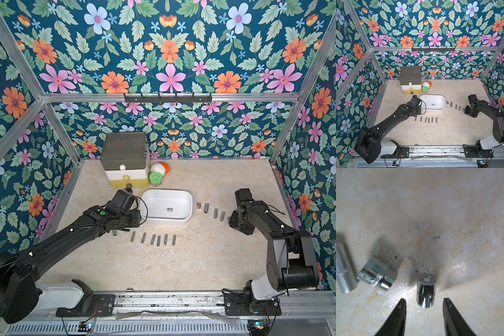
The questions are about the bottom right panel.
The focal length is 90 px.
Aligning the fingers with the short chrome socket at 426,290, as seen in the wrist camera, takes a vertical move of 1.7 cm up.
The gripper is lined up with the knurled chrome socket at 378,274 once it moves 4.0 cm left and 3.1 cm up.
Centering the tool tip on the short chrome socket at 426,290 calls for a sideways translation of 0.4 cm right.
